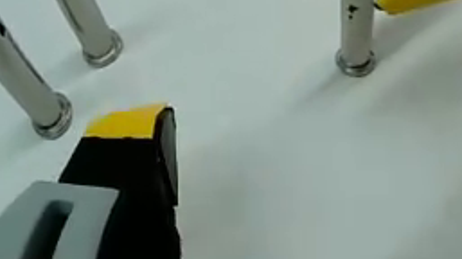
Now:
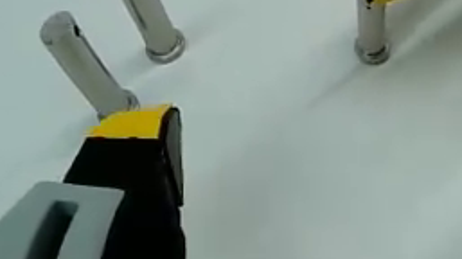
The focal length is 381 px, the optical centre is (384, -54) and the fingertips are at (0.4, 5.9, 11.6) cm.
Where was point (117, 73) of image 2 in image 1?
[49, 76]
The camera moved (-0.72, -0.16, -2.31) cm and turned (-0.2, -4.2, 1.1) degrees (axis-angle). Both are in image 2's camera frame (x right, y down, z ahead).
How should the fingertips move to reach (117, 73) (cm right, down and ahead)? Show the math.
Match in image 1: (49, 76)
Lens distortion: too large to triangulate
Depth by eye ≈ 16.9 cm
Right of the camera ≈ -15.3 cm
Down from the camera ≈ 7.3 cm
Offset = (right, down, depth) - fingertips = (-15.3, 7.3, 16.9) - (0.4, 5.9, 11.6) = (-15.7, 1.4, 5.3) cm
Between the fingers? no
